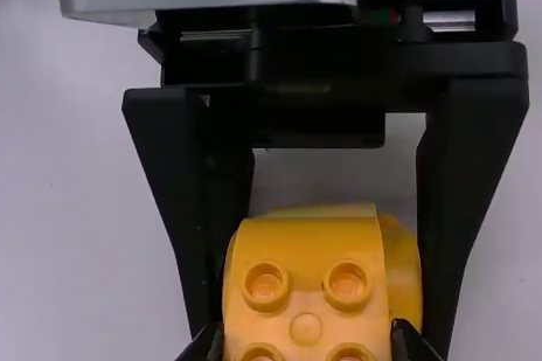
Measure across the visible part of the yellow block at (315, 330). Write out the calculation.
Actual span ≈ 3.3 cm
Edge pixels: (223, 325), (390, 335)
Apparent span = √((390 - 223)² + (335 - 325)²) = 167 px
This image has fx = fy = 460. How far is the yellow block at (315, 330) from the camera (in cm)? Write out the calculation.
Depth = focal length × actual span / apparent span = 460 × 3.3 / 167 = 9.1 cm
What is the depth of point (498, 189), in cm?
17.7
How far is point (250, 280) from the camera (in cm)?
9.4
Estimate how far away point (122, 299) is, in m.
0.158
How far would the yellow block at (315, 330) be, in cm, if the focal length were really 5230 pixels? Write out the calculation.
Depth = focal length × actual span / apparent span = 5230 × 3.3 / 167 = 103.3 cm
